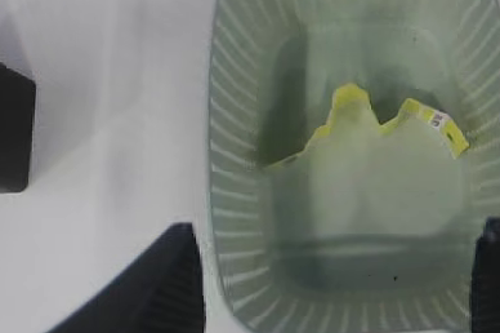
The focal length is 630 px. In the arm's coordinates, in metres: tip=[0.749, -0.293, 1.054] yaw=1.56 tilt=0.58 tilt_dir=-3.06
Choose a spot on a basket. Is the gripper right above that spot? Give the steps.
Basket: pixel (241, 143)
Going straight down, the gripper lands at: (352, 212)
Gap right in the image ≈ -0.061 m
Gap up in the image ≈ 0.039 m
Image right, in the arm's axes = (cos(yaw), sin(yaw)) = (cos(1.56), sin(1.56)) = (0.011, 1.000)
Image up, in the arm's axes = (-sin(yaw), cos(yaw)) = (-1.000, 0.011)
Move = gap right × image right + gap up × image up = -0.061 × (0.011, 1.000) + 0.039 × (-1.000, 0.011) = (-0.040, -0.061) m
Target = tip + move = (0.749, -0.293) + (-0.040, -0.061) = (0.709, -0.354) m
Distance to move = √((-0.040)² + (-0.061)²) = 0.073 m
Lined up (within 0.02 m)? 0.073 ≥ 0.02, so no
